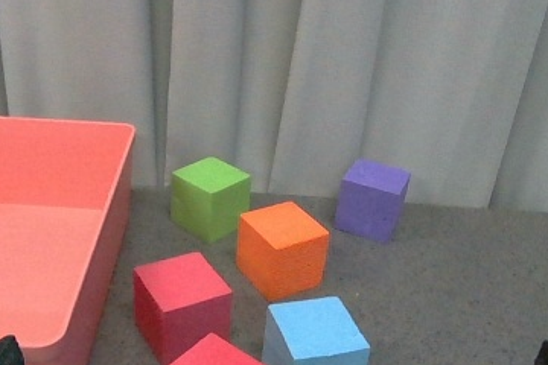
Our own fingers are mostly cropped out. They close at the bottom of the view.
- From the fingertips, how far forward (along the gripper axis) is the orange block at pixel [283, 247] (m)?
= 0.381
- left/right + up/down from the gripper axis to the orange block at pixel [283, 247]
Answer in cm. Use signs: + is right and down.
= +4.9, +19.6
